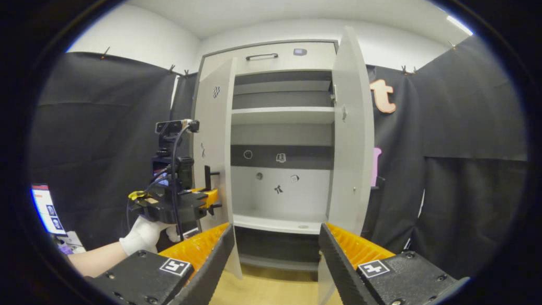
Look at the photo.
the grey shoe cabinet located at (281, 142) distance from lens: 81.5 centimetres
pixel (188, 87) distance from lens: 111.6 centimetres
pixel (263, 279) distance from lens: 54.5 centimetres
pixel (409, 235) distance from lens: 74.4 centimetres
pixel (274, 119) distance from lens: 65.8 centimetres
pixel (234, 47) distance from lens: 53.6 centimetres
